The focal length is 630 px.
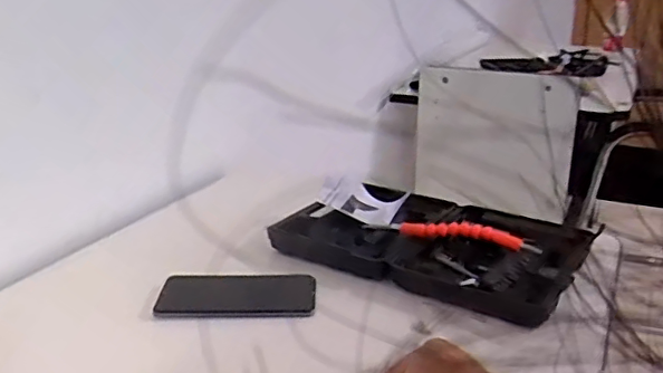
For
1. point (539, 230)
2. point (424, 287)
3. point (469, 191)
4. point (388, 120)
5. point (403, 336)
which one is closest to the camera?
point (403, 336)

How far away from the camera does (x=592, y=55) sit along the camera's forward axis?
1818 millimetres

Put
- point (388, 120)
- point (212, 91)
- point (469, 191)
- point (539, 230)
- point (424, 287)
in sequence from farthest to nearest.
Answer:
point (469, 191)
point (388, 120)
point (212, 91)
point (539, 230)
point (424, 287)

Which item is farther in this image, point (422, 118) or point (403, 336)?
point (422, 118)

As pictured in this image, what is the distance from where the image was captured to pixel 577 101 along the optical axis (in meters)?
1.530

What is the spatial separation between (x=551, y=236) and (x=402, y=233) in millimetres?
182

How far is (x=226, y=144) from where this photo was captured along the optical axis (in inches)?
59.86

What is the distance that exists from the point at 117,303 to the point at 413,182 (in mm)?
1121

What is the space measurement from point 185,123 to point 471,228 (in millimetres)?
914

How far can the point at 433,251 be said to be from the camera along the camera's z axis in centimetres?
72.4

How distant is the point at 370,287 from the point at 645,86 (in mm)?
1408

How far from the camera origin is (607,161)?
1697mm

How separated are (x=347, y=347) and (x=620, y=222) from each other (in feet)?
4.467

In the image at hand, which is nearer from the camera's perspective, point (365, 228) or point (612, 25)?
point (365, 228)

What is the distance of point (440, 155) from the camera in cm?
159.2

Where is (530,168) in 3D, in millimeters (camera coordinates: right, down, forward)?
(530, -49, 1681)

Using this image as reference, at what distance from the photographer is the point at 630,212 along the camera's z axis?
5.584ft

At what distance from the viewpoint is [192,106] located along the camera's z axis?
4.650 feet

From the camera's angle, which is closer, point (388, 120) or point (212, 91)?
point (212, 91)

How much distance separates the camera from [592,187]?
1.789 meters

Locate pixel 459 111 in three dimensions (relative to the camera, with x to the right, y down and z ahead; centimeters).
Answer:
(29.9, -17.6, 147.9)

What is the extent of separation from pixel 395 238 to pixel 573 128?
0.997 meters

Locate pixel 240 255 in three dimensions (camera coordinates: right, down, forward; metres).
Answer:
(-0.109, 0.082, 0.755)
